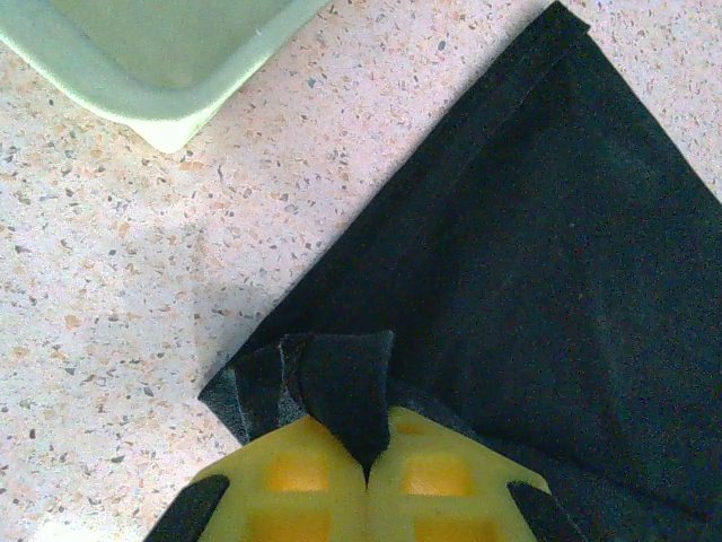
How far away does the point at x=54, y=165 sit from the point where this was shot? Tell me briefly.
The estimated depth of the point at x=54, y=165 from the camera is 14.7 cm.

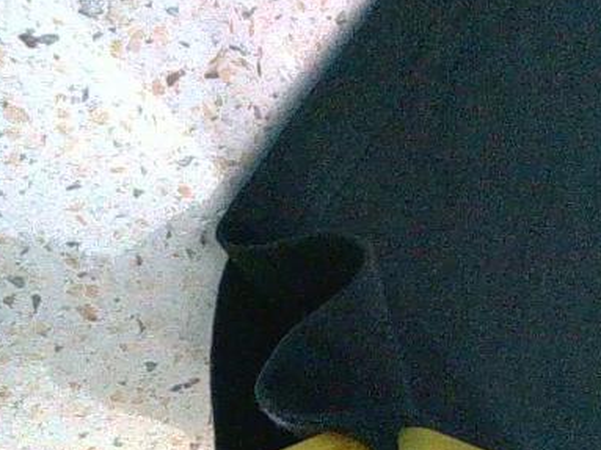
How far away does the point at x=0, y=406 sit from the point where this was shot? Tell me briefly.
The estimated depth of the point at x=0, y=406 from the camera is 12.1 cm.

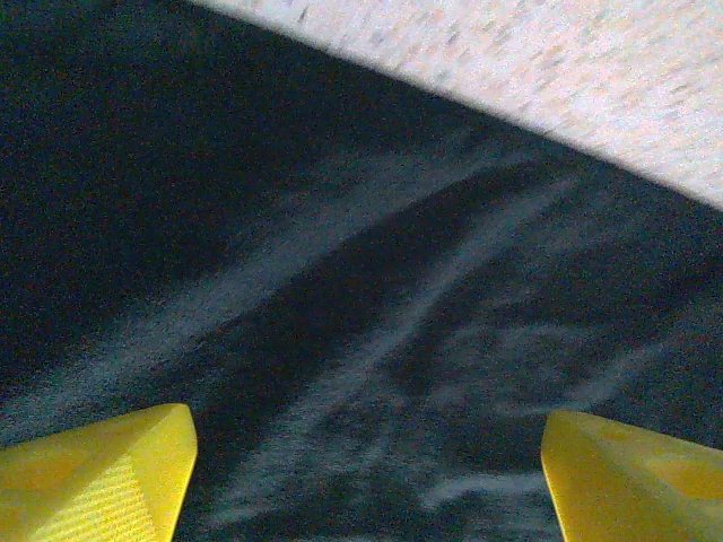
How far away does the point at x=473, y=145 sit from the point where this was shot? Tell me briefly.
The estimated depth of the point at x=473, y=145 from the camera is 14.9 cm.

